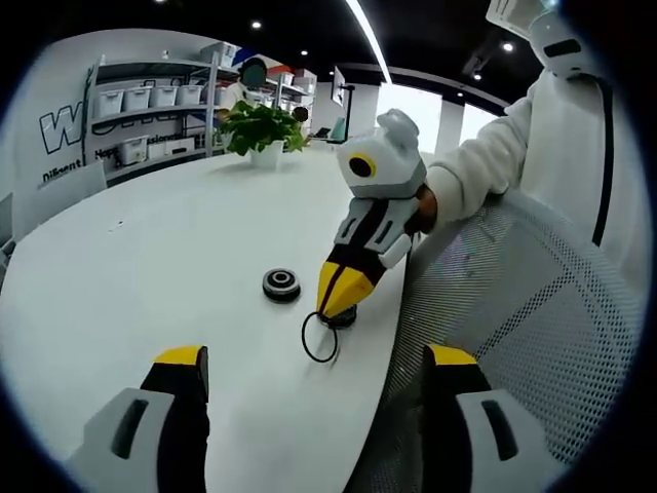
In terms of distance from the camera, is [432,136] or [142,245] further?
[432,136]

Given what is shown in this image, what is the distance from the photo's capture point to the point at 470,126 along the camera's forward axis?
390.7 centimetres

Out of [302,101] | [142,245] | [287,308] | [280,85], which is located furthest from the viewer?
[302,101]

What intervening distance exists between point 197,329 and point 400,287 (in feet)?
0.846

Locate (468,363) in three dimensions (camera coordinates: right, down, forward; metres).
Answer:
(0.067, 0.052, 0.076)

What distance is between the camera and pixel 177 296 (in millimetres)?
217

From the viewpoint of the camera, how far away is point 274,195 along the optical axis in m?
0.554

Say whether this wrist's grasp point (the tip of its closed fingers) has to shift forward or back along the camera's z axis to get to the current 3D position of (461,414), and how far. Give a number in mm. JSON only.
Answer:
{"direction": "back", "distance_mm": 70}

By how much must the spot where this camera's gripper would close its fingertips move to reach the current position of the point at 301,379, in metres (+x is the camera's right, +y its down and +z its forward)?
(-0.024, 0.050, 0.046)

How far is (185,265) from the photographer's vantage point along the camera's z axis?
270mm

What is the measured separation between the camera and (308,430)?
122 millimetres

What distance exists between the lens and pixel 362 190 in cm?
21.7

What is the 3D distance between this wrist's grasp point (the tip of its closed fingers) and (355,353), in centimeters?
8.8

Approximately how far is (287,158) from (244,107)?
19.22 inches

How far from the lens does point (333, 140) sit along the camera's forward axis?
196.5 centimetres

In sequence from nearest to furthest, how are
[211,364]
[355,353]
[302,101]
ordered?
[211,364] → [355,353] → [302,101]

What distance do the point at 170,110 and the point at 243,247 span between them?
2227 millimetres

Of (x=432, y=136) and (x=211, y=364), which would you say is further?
(x=432, y=136)

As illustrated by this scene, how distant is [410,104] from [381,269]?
5853mm

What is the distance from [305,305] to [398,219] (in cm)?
13.7

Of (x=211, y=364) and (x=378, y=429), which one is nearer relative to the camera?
(x=378, y=429)

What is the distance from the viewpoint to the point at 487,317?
6.14 inches

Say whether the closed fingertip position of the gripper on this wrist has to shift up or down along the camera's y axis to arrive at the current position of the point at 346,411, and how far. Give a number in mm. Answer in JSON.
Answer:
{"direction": "down", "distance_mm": 69}

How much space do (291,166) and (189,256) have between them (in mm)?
773

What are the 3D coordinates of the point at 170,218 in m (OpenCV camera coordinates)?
(-0.347, -0.075, 0.396)

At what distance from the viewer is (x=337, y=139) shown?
1.978 meters

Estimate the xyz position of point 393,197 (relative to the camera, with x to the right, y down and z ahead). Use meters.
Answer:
(0.067, -0.053, 0.201)
